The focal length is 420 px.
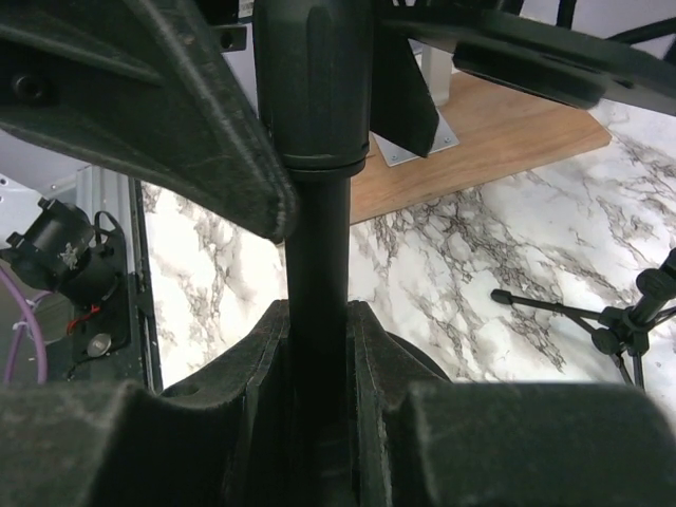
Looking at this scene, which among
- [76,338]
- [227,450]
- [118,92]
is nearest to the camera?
[227,450]

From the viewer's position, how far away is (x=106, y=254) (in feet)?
1.885

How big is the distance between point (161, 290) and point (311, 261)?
1.590ft

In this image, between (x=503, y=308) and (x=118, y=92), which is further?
(x=503, y=308)

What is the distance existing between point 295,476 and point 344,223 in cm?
7.5

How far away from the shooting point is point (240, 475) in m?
0.068

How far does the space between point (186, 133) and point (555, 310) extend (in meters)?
0.379

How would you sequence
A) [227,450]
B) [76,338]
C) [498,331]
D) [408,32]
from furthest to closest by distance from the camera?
[76,338] > [498,331] > [408,32] > [227,450]

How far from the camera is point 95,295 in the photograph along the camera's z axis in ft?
1.693

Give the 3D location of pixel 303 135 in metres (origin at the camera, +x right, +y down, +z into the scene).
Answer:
(-0.007, -0.024, 0.083)

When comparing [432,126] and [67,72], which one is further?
[432,126]

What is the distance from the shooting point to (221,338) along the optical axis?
472 mm

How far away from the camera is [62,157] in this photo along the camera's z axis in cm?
69.6

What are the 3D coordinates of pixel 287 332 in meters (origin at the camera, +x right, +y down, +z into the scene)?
(-0.016, 0.022, 0.121)

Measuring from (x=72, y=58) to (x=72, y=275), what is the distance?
472 millimetres

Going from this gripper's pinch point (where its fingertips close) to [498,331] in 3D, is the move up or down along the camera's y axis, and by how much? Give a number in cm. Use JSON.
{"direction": "down", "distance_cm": 5.6}

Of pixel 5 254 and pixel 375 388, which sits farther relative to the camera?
pixel 5 254

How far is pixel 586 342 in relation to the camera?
389 mm

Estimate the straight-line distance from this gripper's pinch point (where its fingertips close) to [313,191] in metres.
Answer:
0.067

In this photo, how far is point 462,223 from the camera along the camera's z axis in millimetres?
495

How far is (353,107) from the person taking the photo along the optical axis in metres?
0.083

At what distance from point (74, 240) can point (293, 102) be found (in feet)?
1.559

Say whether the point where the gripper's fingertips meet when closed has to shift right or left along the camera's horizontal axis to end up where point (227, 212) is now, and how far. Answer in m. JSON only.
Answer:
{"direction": "left", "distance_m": 0.018}

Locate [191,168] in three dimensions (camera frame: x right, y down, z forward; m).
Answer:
(-0.032, -0.019, 0.089)

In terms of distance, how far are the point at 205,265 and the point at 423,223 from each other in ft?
0.928

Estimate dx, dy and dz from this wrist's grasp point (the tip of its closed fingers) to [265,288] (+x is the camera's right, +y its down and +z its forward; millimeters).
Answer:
(-84, 20, 350)

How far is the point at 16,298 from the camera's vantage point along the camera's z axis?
1.353 ft
